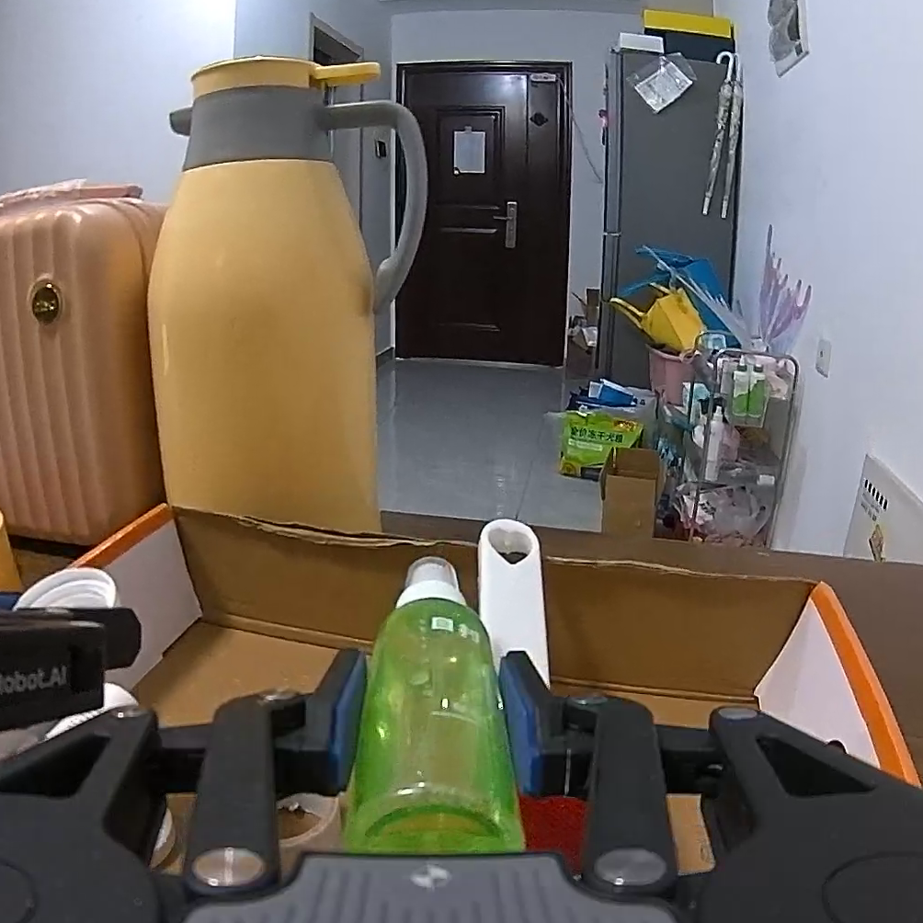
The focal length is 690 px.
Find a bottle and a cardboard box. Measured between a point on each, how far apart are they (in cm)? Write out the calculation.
Bottle: at (433, 765), depth ≈ 10.6 cm
Cardboard box: at (632, 474), depth ≈ 200.7 cm
Offset in the image plane ≈ 61.7 cm
Depth offset = 200.7 - 10.6 = 190.1 cm
Straight-line distance = sqrt(offset in the image plane^2 + depth offset^2) = sqrt(61.7^2 + 190.1^2) = 199.9 cm
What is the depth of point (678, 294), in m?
2.342
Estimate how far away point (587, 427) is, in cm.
259.9
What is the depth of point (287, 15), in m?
2.524
